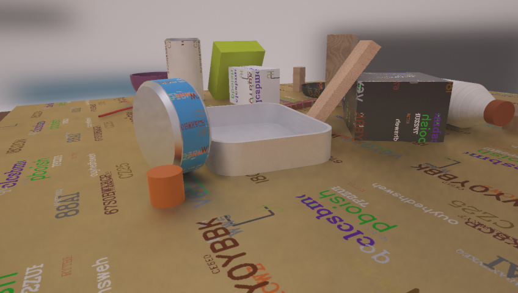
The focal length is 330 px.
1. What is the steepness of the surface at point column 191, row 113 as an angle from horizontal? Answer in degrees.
65
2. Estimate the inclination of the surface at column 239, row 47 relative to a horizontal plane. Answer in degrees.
27
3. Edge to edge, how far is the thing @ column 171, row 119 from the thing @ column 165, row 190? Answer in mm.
7
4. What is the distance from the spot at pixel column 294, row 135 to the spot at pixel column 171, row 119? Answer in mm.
113
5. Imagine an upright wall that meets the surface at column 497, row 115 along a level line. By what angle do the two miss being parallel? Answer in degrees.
0
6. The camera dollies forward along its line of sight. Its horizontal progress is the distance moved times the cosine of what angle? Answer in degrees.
18
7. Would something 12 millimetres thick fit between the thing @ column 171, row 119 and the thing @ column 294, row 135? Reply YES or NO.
NO.
